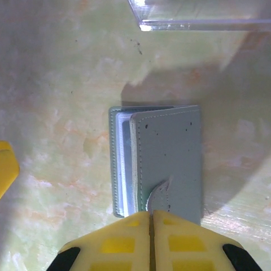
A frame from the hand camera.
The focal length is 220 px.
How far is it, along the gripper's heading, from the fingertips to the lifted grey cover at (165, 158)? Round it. The lifted grey cover at (165, 158) is 4 centimeters ahead.
